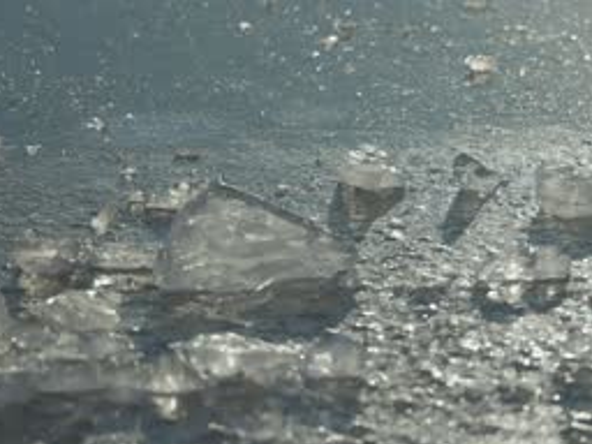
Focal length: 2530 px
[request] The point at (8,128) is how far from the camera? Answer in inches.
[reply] 97 inches.
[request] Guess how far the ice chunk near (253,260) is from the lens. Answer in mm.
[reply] 2123 millimeters.
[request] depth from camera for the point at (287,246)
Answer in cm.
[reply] 214 centimeters.
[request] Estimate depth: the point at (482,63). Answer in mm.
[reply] 2582 millimeters.
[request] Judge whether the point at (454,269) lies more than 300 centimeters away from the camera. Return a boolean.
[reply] False
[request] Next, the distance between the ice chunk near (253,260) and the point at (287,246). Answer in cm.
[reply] 3 centimeters.
